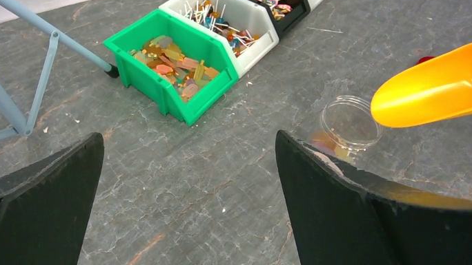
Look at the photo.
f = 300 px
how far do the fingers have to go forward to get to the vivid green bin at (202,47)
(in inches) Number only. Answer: 11.4
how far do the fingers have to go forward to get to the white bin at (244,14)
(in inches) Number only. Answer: 14.9
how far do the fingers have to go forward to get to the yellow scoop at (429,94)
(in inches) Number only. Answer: 3.9
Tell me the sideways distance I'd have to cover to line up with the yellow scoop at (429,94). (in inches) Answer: right: 8.9
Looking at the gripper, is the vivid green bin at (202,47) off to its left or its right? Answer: right
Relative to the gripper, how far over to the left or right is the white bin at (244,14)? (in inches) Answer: right: 3.9
